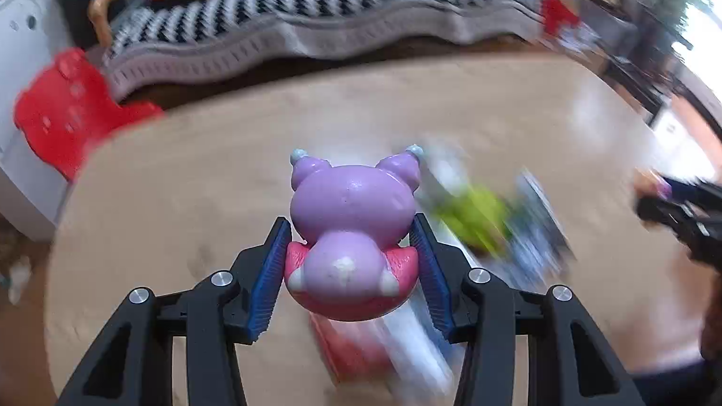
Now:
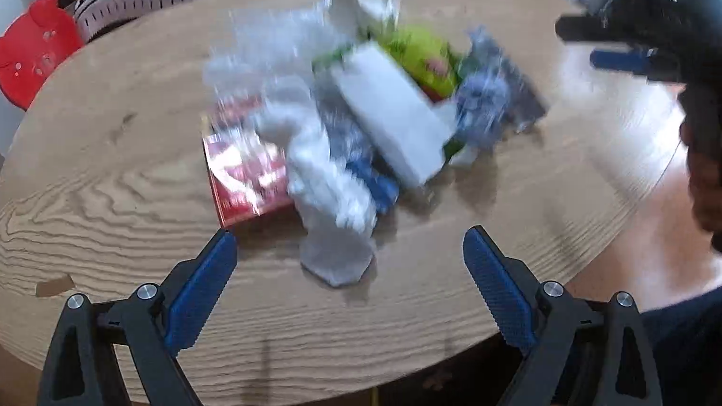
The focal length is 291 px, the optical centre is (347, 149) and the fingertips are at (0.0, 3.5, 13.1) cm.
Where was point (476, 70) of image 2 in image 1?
[525, 229]
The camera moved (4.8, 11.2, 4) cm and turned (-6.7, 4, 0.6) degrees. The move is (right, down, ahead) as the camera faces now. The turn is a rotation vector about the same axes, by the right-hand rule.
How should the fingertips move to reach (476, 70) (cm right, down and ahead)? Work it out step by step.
Same point in image 1: (525, 229)
Lens distortion: too large to triangulate
Depth ≈ 22.7 cm
Right of the camera ≈ 11.2 cm
Down from the camera ≈ -6.8 cm
Offset = (right, down, depth) − fingertips = (11.2, -6.8, 22.7) − (0.0, 3.5, 13.1) = (11.2, -10.3, 9.6) cm
Is that point where the fingertips would close? no
